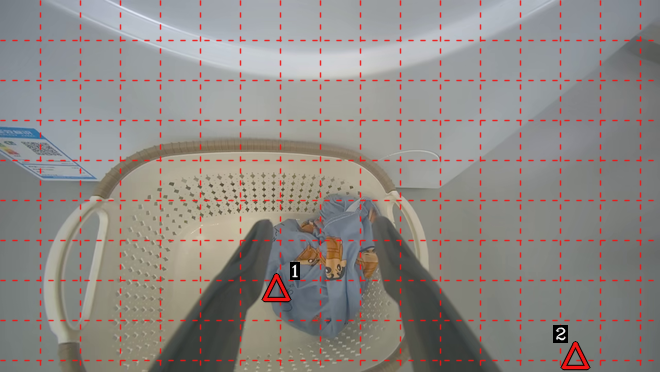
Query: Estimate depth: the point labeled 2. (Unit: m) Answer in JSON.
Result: {"result_m": 0.372}
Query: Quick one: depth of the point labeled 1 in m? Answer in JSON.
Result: {"result_m": 0.300}
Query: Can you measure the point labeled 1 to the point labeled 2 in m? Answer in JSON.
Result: {"result_m": 0.473}
